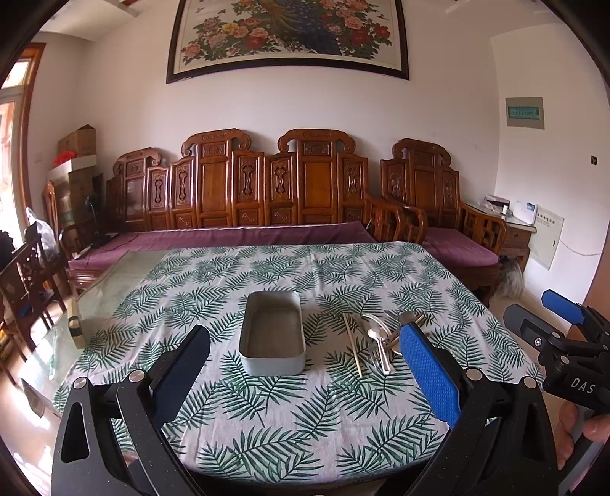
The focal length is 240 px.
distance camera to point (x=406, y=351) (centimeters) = 10.4
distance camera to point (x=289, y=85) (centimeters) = 128.0
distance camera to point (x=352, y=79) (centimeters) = 126.5
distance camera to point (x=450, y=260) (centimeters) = 107.1
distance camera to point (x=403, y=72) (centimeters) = 120.6
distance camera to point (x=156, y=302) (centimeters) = 56.8
